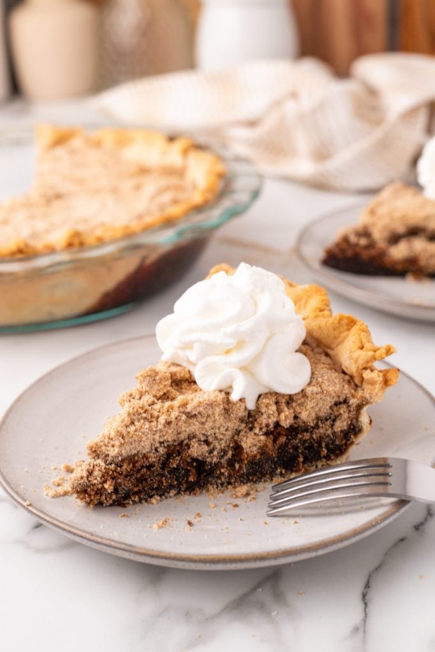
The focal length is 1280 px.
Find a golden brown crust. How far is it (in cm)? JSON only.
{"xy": [339, 337], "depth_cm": 45.1}
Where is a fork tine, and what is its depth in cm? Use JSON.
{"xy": [331, 496], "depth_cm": 39.7}
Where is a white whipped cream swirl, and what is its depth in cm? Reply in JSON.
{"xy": [238, 335], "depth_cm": 42.2}
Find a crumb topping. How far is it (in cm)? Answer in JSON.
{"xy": [214, 412], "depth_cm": 41.8}
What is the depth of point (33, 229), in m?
0.580
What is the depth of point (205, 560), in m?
0.374
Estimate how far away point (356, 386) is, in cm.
43.2
